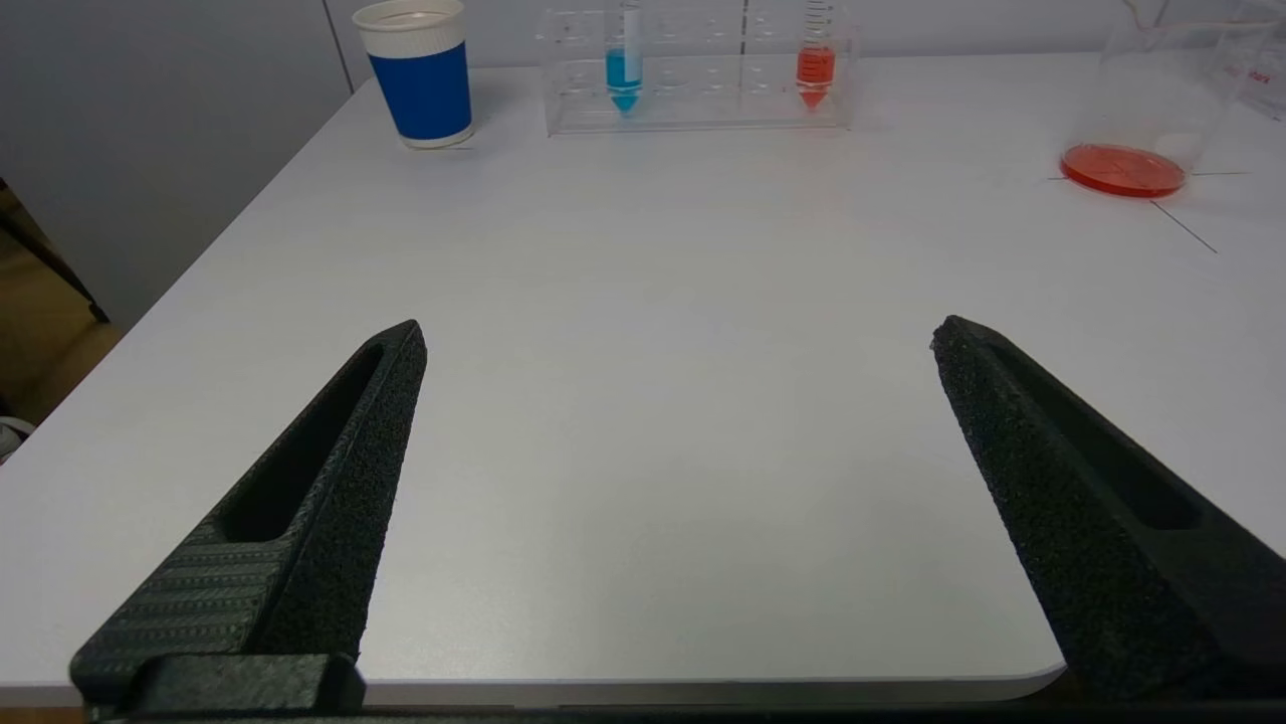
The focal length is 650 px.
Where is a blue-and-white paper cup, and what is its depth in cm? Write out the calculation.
Pixel: (430, 109)
Opposite edges: (377, 76), (466, 70)
Span in the image = sqrt((466 - 377)^2 + (76 - 70)^2) = 89 px
True span ≈ 6.3 cm
Distance from the camera = focal length * true span / span in the image = 650 * 6.3 / 89 = 46.0 cm
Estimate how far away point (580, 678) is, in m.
0.204
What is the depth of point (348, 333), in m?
0.338
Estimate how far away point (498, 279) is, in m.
0.370
